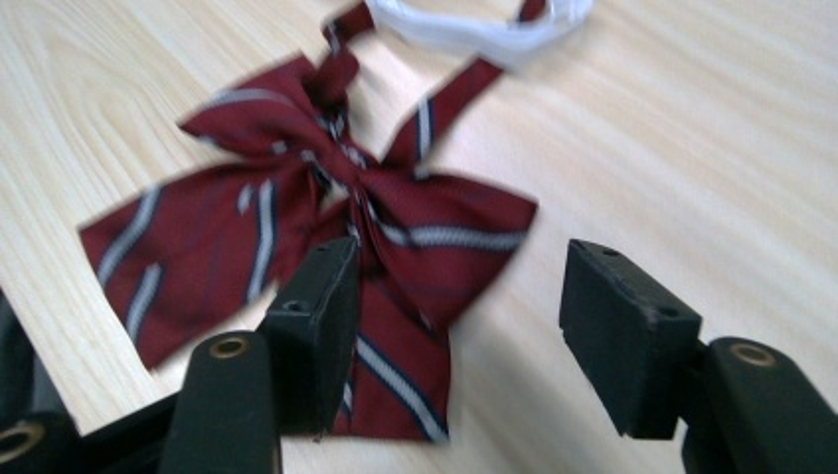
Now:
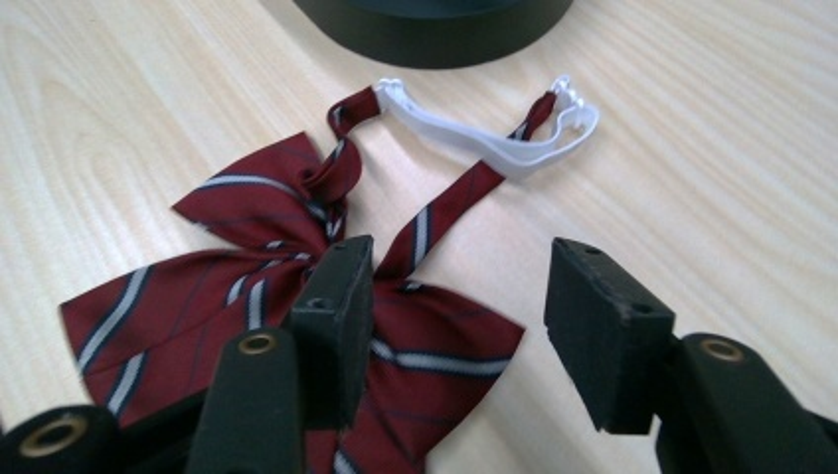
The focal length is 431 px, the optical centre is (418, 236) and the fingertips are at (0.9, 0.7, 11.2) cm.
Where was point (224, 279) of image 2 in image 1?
[233, 190]
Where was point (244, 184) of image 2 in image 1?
[243, 102]
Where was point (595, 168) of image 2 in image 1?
[595, 53]
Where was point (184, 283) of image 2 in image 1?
[196, 198]
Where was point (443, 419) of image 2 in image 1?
[464, 289]
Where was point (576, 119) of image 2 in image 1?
[569, 8]
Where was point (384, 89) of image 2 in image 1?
[376, 1]
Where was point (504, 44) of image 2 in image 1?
out of view
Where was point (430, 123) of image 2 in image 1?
[424, 24]
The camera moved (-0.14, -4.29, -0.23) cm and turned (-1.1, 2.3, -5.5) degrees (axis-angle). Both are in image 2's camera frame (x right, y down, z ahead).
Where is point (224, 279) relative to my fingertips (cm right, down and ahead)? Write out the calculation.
Same point in image 1: (233, 190)
Lens distortion: small
Without the rotation = (233, 190) rotated by (1.1, -2.3, 5.5) degrees = (217, 162)
Shift in y = 162 - 279 = -117 px
Pixels from centre = 162 - 236 = -74 px
Depth = (focal length * move down - pixels from centre * move ahead) / shift = (431 * (-4.29) - (-74) * (-0.23)) / (-117) = (-1848.99 - 17.02) / (-117) = -1866.01 / (-117) = 15.9 cm
Right of the camera = (x - centre x) * depth / focal length = (224 - 418) * 15.9 / 431 = -7.2 cm
Down from the camera = (y - centre y) * depth / focal length = (279 - 236) * 15.9 / 431 = 1.6 cm
From the fingertips = (right, down, depth) - fingertips = (-7.2, 1.6, 15.9) - (0.9, 0.7, 11.2) = (-8.1, 0.9, 4.7) cm
Between the fingers? no
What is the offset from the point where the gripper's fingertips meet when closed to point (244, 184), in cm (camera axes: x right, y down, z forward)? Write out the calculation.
Same point in image 1: (243, 102)
Lens distortion: small
Without the rotation = (243, 102) rotated by (1.1, -2.3, 5.5) degrees = (236, 73)
Shift in y = 73 - 184 = -111 px
Pixels from centre = 73 - 236 = -163 px
Depth = (focal length * move down - pixels from centre * move ahead) / shift = (431 * (-4.29) - (-163) * (-0.23)) / (-111) = (-1848.99 - 37.49) / (-111) = -1886.48 / (-111) = 17.0 cm
Right of the camera = (x - centre x) * depth / focal length = (244 - 418) * 17.0 / 431 = -6.9 cm
Down from the camera = (y - centre y) * depth / focal length = (184 - 236) * 17.0 / 431 = -2.1 cm
From the fingertips = (right, down, depth) - fingertips = (-6.9, -2.1, 17.0) - (0.9, 0.7, 11.2) = (-7.8, -2.8, 5.8) cm
Between the fingers? no
